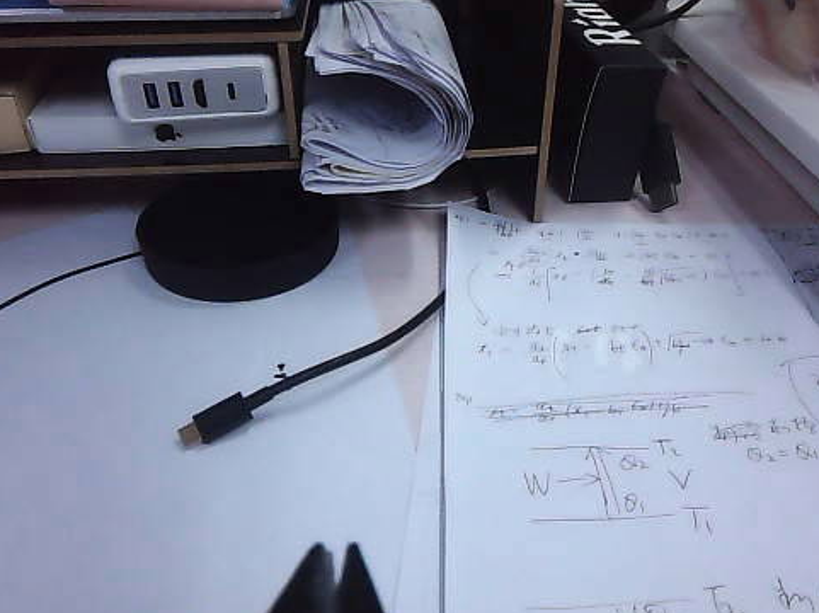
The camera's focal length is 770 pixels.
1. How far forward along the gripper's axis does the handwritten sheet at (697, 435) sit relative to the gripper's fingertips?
15.1 cm.
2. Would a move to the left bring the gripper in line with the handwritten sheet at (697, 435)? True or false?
False.
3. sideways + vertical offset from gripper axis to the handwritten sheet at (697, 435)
Right: 11.1 cm, down: 12.7 cm.
